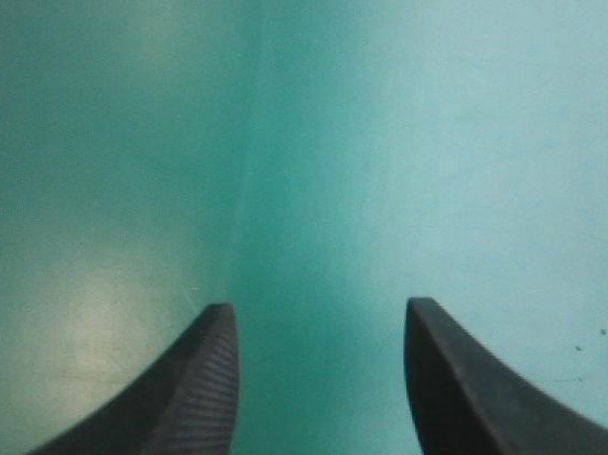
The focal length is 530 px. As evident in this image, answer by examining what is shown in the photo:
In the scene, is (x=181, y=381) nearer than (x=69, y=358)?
Yes

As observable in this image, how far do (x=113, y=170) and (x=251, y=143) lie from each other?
0.066m

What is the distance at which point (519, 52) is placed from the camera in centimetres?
25.5

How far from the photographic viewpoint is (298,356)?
24.2 centimetres

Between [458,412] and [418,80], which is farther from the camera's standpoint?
[418,80]

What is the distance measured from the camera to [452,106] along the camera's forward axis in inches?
9.97

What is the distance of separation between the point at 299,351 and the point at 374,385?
0.117ft

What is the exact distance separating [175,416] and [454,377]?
42 mm

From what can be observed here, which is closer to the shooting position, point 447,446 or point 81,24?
point 447,446

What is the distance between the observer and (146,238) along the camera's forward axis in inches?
9.86

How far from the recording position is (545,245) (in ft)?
0.799

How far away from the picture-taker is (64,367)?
0.801 feet

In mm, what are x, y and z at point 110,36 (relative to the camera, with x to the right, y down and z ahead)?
(-96, -95, 264)

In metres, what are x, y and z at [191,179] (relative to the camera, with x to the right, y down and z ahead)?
(-0.053, -0.023, 0.254)

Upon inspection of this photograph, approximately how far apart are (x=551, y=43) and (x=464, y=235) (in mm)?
104

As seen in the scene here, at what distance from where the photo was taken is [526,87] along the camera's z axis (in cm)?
25.3

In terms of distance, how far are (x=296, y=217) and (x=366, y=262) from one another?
39 millimetres

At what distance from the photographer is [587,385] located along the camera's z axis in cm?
23.6

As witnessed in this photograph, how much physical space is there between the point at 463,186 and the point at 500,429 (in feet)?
0.624

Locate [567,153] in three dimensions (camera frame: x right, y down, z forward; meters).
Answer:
(0.123, -0.035, 0.248)

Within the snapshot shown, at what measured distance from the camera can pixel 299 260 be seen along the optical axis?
248 millimetres
